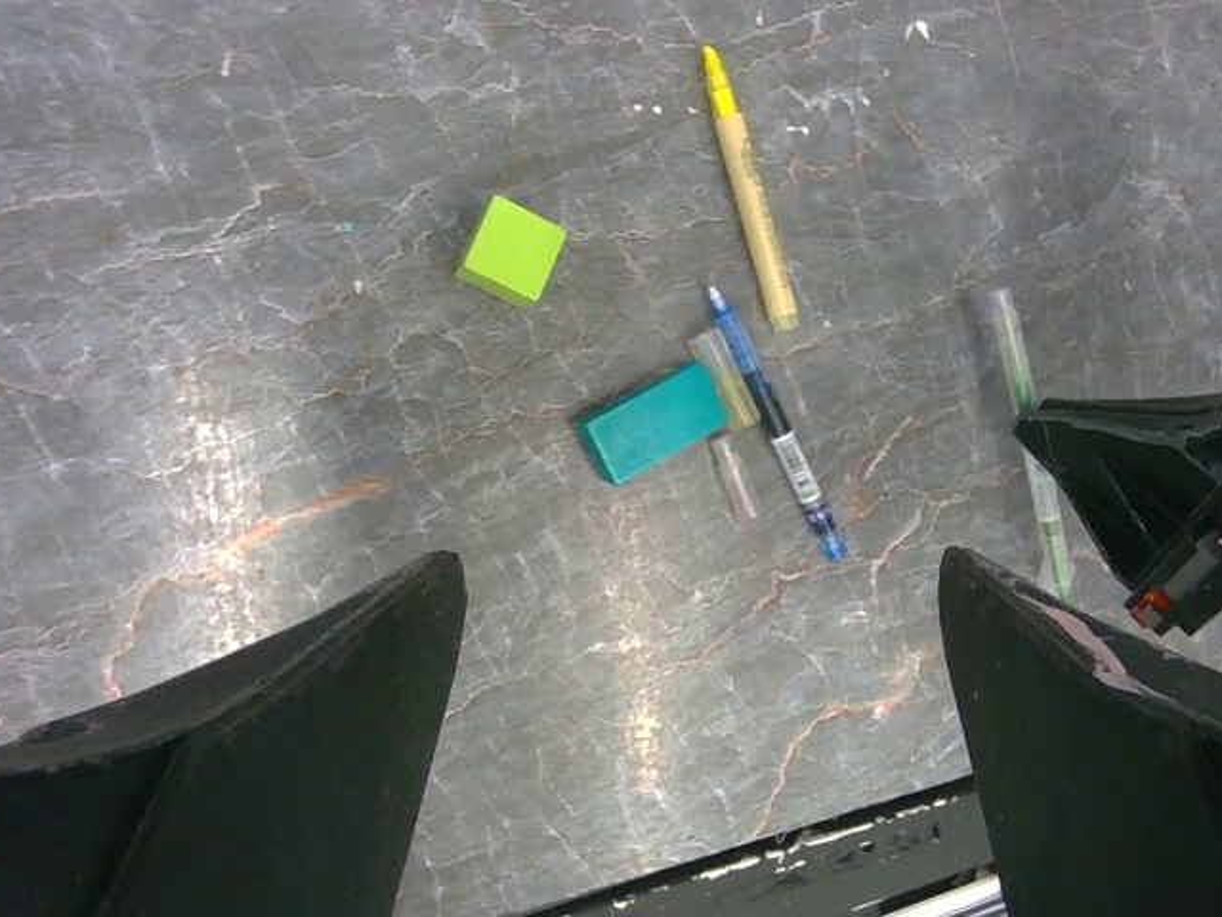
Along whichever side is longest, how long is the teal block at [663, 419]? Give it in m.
0.05 m
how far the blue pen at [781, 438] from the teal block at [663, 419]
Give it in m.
0.05 m
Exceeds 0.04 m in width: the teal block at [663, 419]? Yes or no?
no
